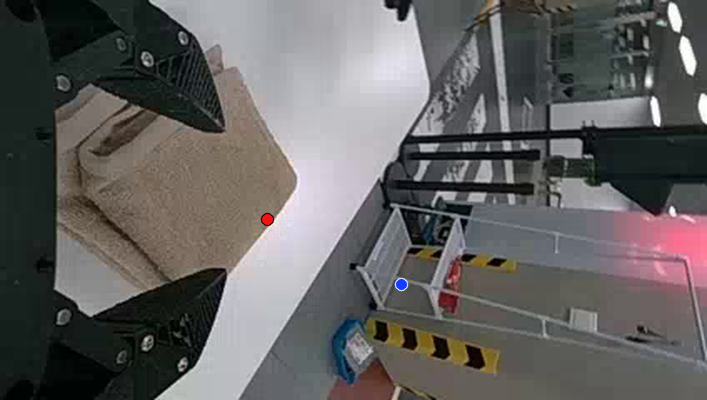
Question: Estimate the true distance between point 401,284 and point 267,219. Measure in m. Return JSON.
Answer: {"estimate_m": 2.12}

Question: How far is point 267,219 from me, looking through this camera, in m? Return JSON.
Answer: {"estimate_m": 0.37}

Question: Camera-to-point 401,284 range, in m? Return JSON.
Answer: {"estimate_m": 2.39}

